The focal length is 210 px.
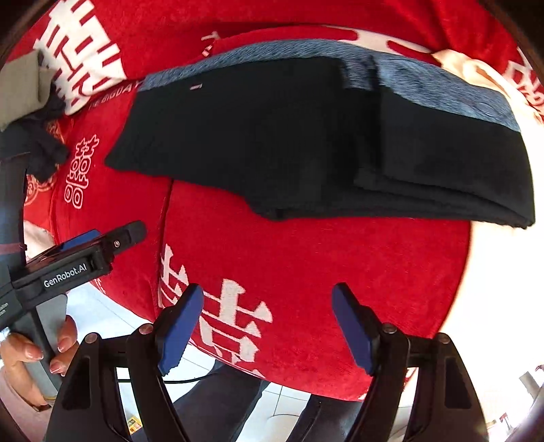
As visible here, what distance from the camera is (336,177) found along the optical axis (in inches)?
6.12

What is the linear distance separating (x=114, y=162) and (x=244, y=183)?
0.848 feet

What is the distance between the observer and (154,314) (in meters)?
0.290

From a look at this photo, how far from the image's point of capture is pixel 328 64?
0.511 feet

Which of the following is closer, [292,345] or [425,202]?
[425,202]

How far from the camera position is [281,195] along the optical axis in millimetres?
170

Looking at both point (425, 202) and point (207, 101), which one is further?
point (207, 101)

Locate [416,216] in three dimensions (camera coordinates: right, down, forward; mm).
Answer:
(119, -11, 137)

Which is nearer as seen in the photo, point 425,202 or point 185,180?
point 425,202

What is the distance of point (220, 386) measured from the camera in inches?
12.86

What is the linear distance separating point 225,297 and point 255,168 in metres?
0.132

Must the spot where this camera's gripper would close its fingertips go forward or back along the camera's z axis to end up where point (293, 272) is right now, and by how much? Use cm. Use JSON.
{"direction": "forward", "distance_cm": 5.4}

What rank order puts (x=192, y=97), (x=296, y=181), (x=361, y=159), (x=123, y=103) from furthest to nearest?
(x=123, y=103)
(x=192, y=97)
(x=296, y=181)
(x=361, y=159)

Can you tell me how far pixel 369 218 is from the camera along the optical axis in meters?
0.156

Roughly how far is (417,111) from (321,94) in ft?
0.291

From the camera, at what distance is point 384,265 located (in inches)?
6.17

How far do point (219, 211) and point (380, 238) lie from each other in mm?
152

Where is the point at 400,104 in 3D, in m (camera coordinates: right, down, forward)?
(0.103, -0.098, 0.117)

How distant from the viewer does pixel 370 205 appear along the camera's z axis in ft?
0.478

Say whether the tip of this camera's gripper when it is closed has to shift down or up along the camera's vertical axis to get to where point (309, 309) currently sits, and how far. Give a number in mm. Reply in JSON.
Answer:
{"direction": "down", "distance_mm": 35}

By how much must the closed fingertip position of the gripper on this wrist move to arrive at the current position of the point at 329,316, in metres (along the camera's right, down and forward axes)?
(0.055, 0.041, 0.045)

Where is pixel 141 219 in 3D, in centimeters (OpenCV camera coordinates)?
(-18.1, -1.6, 26.3)

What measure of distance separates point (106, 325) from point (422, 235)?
1.726 metres

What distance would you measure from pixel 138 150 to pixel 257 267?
0.240 metres

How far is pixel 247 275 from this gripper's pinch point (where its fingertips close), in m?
0.072

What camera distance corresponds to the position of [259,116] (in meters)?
0.181

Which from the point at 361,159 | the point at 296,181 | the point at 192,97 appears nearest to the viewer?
the point at 361,159
